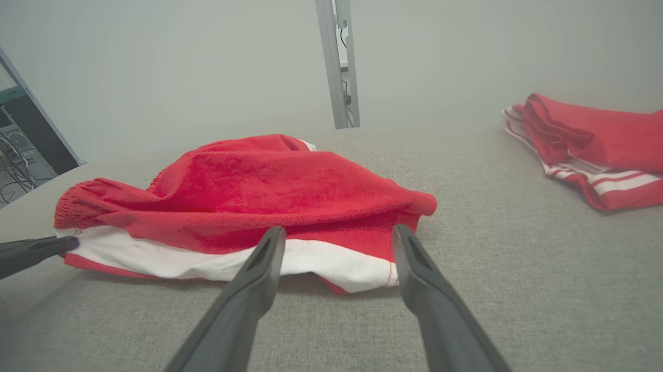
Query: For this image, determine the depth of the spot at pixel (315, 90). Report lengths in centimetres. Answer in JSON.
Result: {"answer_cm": 72.6}
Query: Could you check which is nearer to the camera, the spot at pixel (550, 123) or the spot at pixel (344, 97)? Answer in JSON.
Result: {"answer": "spot at pixel (550, 123)"}
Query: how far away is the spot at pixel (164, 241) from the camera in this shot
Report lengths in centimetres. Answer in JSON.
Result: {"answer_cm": 20.4}
